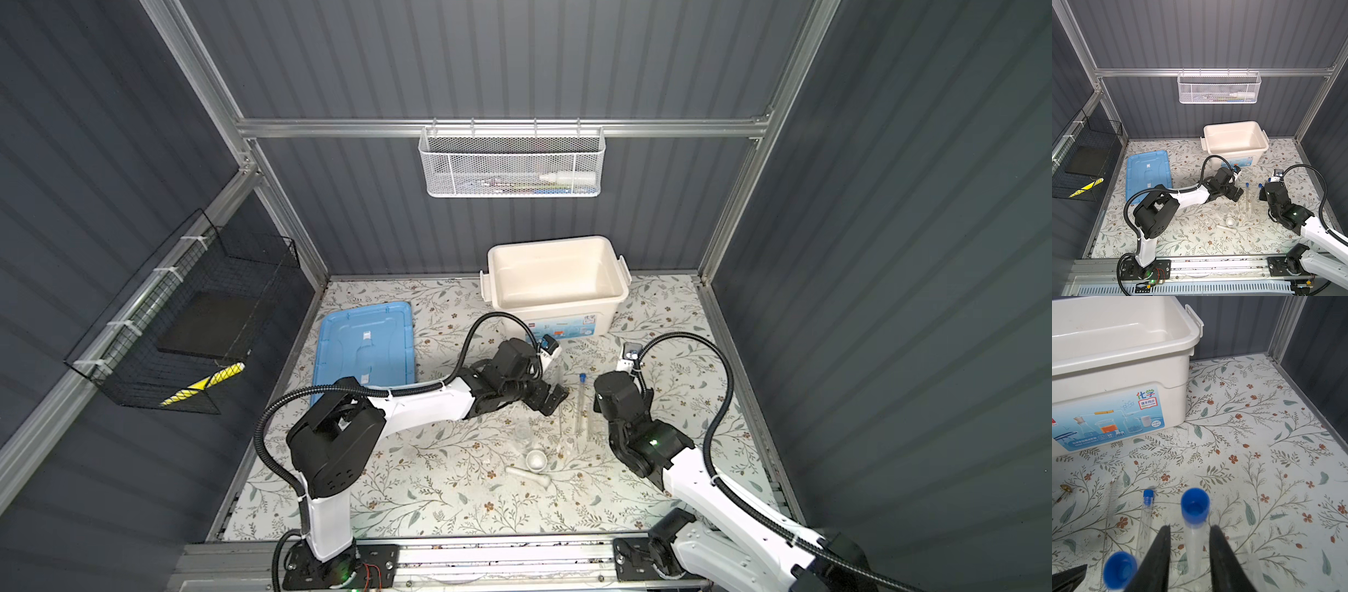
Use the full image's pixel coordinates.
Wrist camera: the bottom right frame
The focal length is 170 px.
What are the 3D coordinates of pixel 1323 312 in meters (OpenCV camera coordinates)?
(0.288, -0.289, 0.399)

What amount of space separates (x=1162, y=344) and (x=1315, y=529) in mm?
317

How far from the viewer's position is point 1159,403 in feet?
0.909

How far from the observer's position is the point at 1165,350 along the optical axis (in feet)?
0.651

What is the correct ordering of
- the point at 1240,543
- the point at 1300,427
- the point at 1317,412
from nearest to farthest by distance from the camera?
the point at 1240,543 < the point at 1300,427 < the point at 1317,412

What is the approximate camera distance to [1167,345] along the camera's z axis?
19.6 cm

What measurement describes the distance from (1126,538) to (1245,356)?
528 millimetres

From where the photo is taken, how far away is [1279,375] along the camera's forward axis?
1.499ft

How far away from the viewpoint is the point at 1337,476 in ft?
0.979

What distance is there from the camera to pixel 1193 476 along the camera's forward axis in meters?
0.291

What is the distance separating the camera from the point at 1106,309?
1.030 feet

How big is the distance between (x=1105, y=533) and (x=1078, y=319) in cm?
37.6

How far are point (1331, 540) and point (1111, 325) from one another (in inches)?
20.66

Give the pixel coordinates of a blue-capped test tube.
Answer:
(1194, 527)

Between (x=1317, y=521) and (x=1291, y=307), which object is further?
(x=1291, y=307)

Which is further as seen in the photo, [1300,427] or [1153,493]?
[1300,427]

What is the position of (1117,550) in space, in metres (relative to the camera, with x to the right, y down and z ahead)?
(-0.115, 0.138, 0.228)

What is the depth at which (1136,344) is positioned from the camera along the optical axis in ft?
1.212
